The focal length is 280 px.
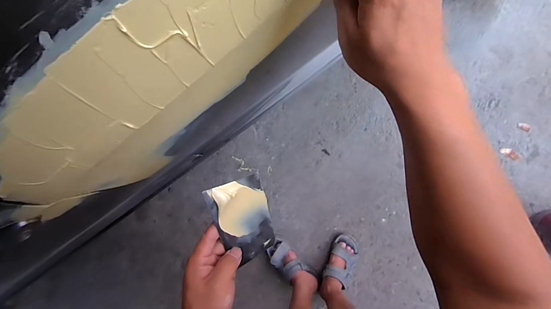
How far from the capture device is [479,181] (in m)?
0.230

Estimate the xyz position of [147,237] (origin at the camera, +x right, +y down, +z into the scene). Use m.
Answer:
(-0.581, 0.381, 1.296)

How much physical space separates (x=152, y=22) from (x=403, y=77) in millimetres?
203

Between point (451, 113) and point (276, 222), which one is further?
point (276, 222)

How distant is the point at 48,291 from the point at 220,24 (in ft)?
5.301

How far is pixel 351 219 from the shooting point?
3.592 feet

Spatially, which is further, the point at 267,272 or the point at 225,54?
the point at 267,272

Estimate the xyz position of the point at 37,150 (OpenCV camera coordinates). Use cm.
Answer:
(-23.1, -0.4, 27.7)

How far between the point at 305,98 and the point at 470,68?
0.586 meters

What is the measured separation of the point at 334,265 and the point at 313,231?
5.49 inches

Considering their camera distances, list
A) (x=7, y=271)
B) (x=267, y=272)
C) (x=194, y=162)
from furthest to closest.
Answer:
(x=267, y=272), (x=194, y=162), (x=7, y=271)

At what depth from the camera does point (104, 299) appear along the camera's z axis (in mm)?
1350

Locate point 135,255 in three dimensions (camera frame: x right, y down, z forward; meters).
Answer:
(-0.643, 0.465, 1.307)

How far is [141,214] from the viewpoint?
123.2 centimetres

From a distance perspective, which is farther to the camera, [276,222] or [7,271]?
[276,222]

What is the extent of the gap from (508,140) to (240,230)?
1056 millimetres

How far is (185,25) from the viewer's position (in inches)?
9.47

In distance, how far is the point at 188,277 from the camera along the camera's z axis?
334 mm

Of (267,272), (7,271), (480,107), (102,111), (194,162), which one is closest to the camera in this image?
(102,111)

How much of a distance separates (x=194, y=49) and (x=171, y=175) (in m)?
0.654

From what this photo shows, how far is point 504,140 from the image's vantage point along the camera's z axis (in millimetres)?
983

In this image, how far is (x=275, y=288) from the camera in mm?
1174

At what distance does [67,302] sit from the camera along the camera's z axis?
1.340 metres
